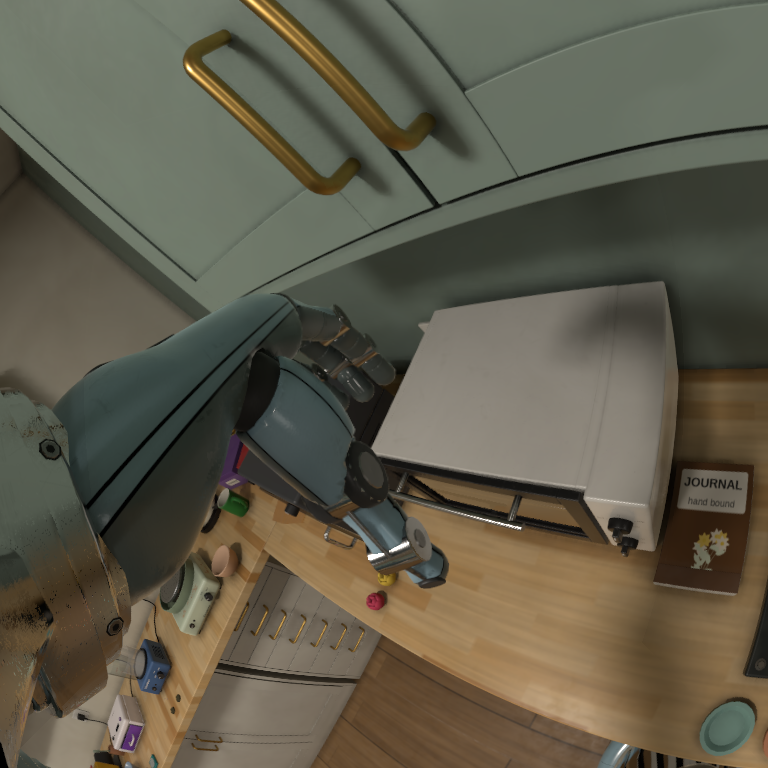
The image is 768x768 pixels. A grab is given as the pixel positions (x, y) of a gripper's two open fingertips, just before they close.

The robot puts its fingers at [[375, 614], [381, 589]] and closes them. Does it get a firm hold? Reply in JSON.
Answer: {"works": true}

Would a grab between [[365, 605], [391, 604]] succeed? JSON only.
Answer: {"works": true}

